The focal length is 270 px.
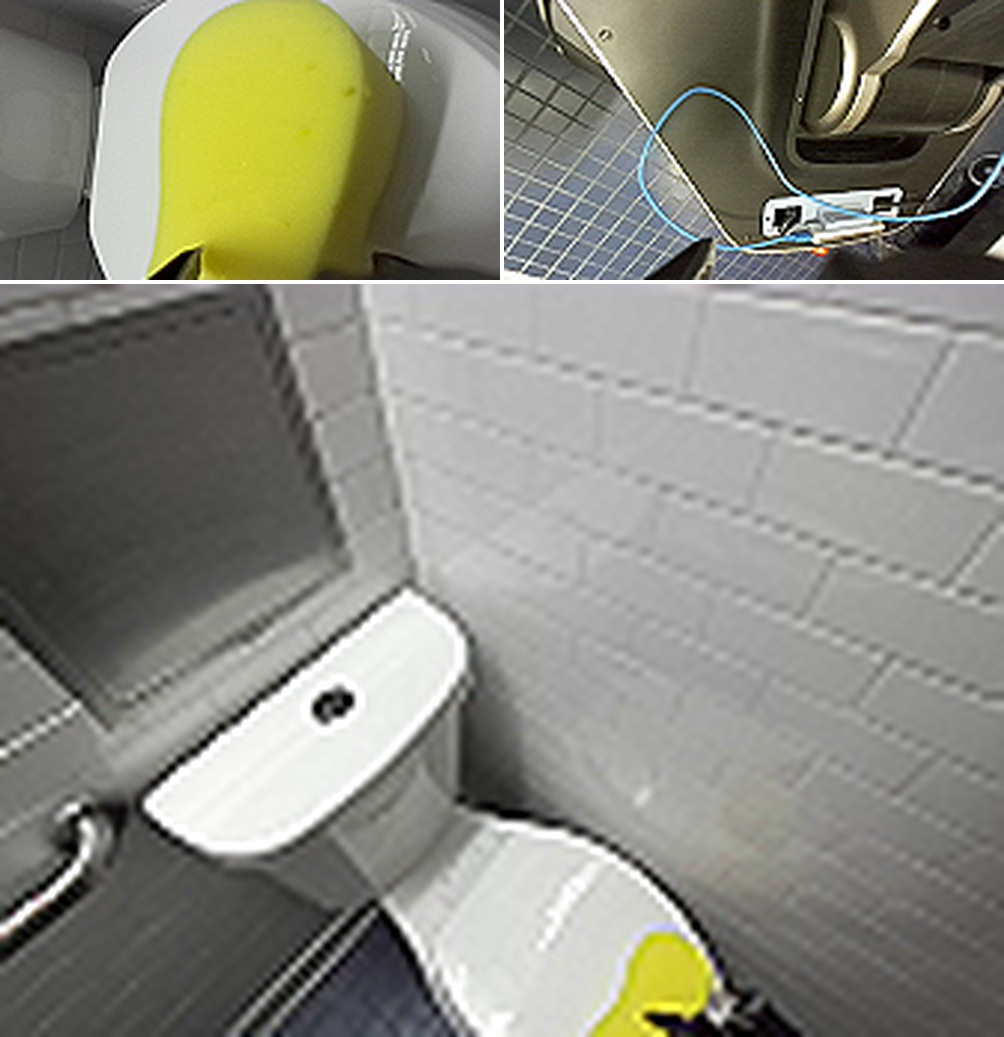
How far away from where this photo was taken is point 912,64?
221 mm

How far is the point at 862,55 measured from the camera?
0.208 m

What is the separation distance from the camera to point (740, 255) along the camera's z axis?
0.831 metres

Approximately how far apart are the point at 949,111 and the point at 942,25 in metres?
0.114

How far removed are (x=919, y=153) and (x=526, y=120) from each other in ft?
2.211

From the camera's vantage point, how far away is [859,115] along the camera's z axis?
0.749 ft

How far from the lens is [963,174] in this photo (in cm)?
101.5

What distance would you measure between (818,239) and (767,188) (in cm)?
9.1

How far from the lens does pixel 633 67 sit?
0.240 metres

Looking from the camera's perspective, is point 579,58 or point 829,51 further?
point 579,58

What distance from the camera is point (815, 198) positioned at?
347 millimetres

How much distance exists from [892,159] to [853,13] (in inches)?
8.15

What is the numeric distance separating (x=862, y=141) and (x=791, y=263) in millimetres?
703

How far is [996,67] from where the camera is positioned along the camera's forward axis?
24.4 cm

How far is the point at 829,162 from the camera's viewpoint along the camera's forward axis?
12.40 inches

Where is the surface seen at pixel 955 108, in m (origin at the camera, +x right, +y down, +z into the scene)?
(0.195, -0.037, 0.251)

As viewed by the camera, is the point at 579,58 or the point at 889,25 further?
the point at 579,58

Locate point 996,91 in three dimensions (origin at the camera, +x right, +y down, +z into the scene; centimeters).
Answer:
(23.6, -5.4, 25.3)

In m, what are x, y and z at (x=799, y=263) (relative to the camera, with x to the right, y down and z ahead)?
(0.179, 0.413, 0.948)

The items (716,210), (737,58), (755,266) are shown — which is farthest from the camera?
(755,266)

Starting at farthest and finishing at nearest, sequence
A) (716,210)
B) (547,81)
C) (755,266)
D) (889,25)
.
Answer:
(755,266)
(547,81)
(716,210)
(889,25)

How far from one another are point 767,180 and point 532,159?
20.10 inches

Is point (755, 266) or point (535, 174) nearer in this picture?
point (535, 174)
